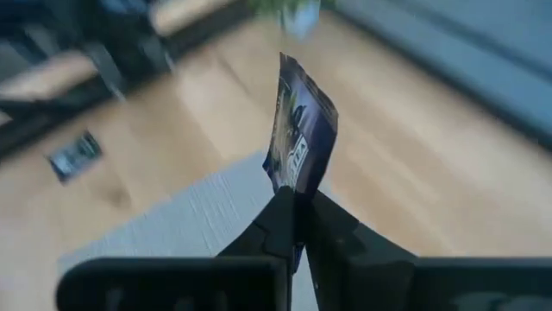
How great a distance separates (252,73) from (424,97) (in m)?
0.271

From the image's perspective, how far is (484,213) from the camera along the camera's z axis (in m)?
0.322

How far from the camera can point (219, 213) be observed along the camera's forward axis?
0.362 m

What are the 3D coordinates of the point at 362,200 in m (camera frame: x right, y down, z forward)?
(0.108, 0.057, 0.347)

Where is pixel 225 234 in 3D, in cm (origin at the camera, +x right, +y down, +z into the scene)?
(-6.4, 9.9, 34.8)

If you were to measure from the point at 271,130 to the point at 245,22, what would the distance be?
25.7 centimetres

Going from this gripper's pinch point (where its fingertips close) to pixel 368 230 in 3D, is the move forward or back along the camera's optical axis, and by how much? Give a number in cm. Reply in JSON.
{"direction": "back", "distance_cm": 4.0}

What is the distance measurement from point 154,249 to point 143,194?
8.3cm

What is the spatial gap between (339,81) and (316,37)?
0.110 metres

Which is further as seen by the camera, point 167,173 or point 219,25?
point 219,25

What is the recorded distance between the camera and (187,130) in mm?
432

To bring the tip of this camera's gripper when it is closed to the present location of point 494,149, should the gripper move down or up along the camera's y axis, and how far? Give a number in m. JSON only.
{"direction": "up", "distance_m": 0.027}

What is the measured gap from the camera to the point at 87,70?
0.498m

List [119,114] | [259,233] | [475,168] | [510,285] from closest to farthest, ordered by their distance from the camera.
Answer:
1. [510,285]
2. [259,233]
3. [475,168]
4. [119,114]

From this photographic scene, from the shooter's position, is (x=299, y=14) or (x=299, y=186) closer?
(x=299, y=186)

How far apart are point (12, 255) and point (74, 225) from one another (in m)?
0.085

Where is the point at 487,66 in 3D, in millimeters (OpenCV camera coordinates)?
(315, -134, 411)

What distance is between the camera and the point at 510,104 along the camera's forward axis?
1.248 feet

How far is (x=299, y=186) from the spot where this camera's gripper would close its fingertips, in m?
0.014

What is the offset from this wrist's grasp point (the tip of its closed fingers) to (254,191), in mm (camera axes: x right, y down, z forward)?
(-39, 29, 261)

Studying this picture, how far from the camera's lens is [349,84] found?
1.424 feet

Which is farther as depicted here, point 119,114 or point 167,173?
point 119,114

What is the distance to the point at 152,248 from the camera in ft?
1.151

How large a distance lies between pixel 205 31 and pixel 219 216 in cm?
37.2

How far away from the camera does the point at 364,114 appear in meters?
0.405

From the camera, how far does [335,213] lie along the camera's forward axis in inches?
3.15

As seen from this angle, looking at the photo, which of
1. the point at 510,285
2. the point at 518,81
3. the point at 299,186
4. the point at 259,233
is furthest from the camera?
the point at 518,81
